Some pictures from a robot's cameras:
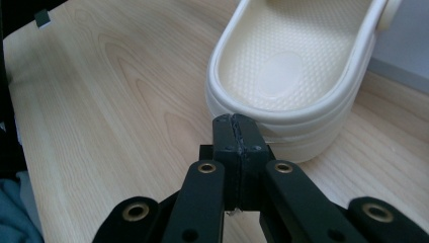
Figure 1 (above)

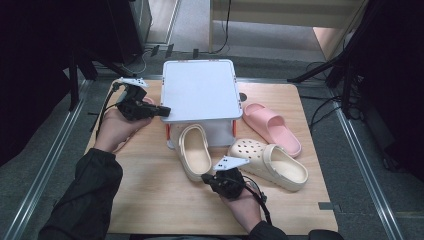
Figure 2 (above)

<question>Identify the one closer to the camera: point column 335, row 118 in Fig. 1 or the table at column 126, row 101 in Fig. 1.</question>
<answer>Going with point column 335, row 118 in Fig. 1.</answer>
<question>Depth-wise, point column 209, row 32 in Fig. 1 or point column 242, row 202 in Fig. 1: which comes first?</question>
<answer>Point column 242, row 202 in Fig. 1 is in front.</answer>
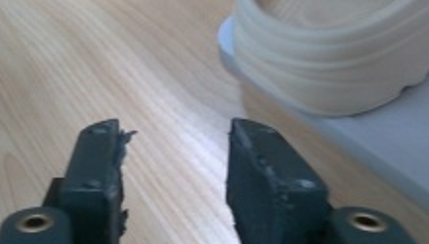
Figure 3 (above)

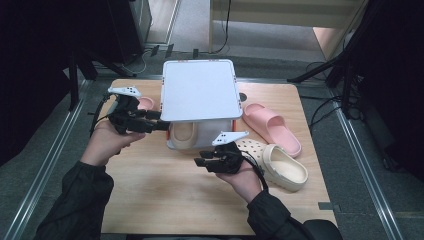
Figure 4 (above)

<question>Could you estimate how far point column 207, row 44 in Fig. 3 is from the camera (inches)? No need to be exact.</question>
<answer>I'd say 10 in.</answer>
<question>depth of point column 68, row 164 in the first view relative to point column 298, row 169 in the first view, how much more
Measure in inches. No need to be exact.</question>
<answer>5 in farther.</answer>
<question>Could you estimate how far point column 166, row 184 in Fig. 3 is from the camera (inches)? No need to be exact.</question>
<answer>8 in from the camera.</answer>
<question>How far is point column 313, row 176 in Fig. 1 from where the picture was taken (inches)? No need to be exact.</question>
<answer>6 in from the camera.</answer>
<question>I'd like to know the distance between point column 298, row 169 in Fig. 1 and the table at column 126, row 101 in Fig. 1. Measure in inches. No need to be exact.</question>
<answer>Around 7 in, point to point.</answer>
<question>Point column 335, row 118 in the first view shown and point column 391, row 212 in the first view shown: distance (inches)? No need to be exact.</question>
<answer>That's roughly 2 in.</answer>
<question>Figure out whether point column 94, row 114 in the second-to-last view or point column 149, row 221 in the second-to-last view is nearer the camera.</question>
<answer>Point column 149, row 221 in the second-to-last view is nearer the lens.</answer>
